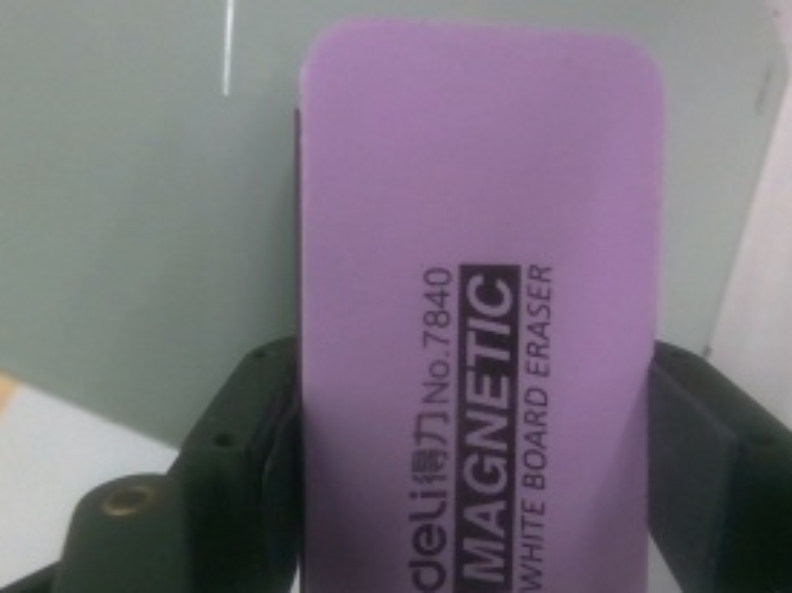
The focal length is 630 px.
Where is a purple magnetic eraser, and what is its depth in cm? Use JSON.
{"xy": [479, 128], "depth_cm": 7.9}
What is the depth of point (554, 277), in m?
0.081
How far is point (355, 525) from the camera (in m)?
0.079
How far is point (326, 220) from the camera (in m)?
0.078
